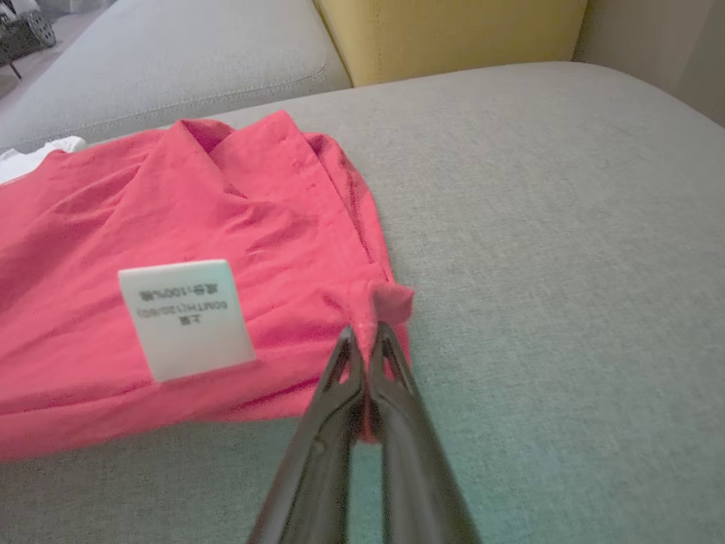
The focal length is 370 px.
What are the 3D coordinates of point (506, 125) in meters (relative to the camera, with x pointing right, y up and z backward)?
(0.115, 0.117, -0.309)

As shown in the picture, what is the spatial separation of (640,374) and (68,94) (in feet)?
2.475

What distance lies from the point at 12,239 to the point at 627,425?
1.140 feet

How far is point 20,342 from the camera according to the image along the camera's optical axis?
0.183 metres

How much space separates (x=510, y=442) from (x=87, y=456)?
0.625ft

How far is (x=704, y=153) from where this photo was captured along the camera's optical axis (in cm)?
27.2

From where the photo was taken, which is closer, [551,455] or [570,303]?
[551,455]

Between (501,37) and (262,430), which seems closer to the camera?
(262,430)

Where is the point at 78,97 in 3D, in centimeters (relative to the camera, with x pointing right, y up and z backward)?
(-41.5, 25.4, -55.1)

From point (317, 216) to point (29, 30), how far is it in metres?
3.164

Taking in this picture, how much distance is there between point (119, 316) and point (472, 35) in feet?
1.694

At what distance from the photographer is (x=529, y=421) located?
15.7 centimetres

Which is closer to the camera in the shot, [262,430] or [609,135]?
[262,430]

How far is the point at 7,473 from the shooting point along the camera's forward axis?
16.0 cm

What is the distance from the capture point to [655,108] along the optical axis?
0.325m

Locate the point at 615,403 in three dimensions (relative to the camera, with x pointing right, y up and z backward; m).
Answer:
(0.112, -0.058, -0.159)

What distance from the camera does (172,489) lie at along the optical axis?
0.152 meters

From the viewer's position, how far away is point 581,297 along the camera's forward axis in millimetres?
192

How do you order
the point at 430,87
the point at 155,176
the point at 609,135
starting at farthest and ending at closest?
the point at 430,87, the point at 609,135, the point at 155,176

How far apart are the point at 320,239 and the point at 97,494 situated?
160 millimetres

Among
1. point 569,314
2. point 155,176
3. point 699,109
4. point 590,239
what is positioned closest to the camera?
point 569,314

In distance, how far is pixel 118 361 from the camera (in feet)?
0.543

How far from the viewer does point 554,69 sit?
40.9 cm
